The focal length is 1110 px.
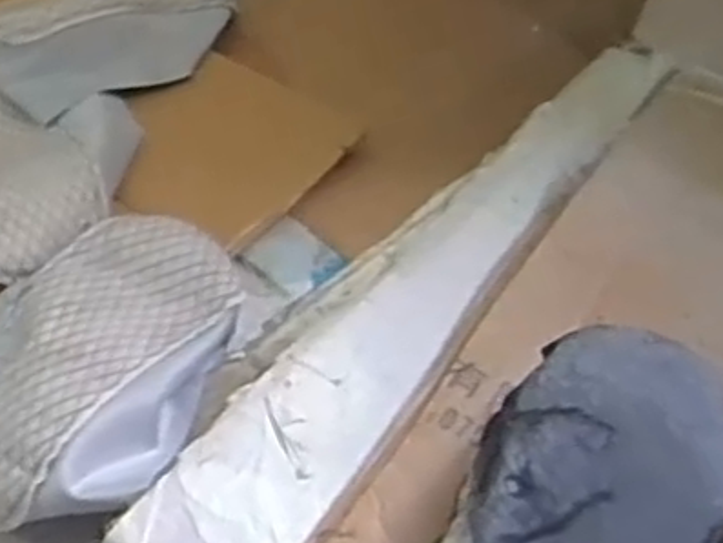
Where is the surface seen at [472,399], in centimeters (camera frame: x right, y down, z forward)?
(7.9, 9.2, 81.0)

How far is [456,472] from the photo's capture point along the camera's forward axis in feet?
2.53

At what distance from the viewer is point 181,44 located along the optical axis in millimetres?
1109

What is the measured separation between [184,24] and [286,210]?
22.6cm

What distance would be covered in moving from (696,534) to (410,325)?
0.937ft

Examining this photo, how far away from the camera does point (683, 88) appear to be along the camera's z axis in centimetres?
106.1

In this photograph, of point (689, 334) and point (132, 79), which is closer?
point (689, 334)

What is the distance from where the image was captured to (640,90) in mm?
1073

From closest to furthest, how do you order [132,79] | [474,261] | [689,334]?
1. [689,334]
2. [474,261]
3. [132,79]

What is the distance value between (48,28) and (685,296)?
64.9 cm

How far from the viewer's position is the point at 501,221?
97.4 centimetres

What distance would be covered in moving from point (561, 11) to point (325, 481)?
0.63 metres

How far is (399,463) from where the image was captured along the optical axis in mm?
785

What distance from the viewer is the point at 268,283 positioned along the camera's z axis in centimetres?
100.8

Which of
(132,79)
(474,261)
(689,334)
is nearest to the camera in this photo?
(689,334)

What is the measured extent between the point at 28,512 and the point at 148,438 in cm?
10.2

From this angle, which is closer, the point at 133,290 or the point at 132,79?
the point at 133,290

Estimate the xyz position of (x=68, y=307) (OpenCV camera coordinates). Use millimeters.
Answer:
(-236, 28, 882)

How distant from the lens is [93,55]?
1090mm

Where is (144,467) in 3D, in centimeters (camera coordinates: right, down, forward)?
(-16.0, 14.4, 81.4)

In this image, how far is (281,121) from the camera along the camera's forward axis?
1.10m

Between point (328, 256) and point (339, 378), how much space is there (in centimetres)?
20.7
